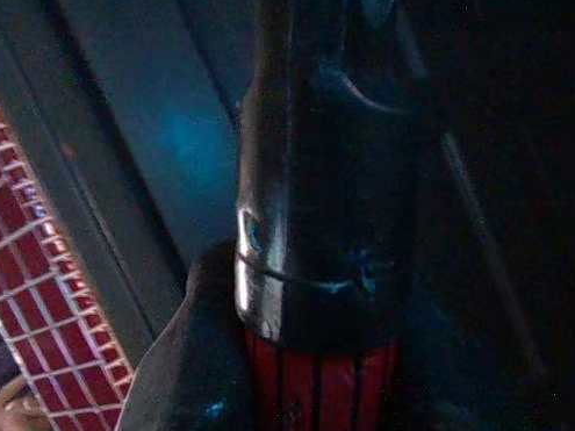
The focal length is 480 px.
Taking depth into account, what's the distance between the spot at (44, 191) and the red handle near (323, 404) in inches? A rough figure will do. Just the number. 16
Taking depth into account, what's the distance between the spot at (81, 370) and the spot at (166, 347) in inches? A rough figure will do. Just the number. 18
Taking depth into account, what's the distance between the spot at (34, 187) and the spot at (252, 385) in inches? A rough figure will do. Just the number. 16
